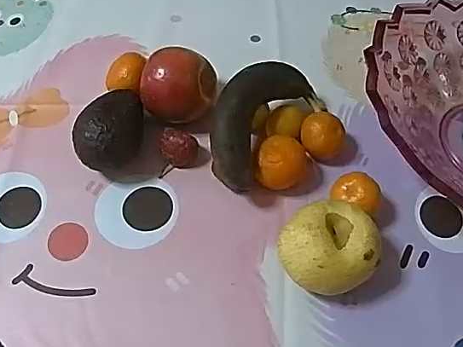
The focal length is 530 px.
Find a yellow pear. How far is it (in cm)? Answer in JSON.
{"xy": [329, 248], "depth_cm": 34.1}
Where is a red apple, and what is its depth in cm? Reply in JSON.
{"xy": [178, 83], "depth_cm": 42.3}
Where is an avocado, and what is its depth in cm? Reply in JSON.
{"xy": [107, 133], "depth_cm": 40.5}
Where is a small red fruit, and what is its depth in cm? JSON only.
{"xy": [178, 147], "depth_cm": 42.7}
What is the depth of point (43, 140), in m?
0.461
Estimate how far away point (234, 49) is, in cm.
52.1
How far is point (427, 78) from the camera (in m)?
0.473
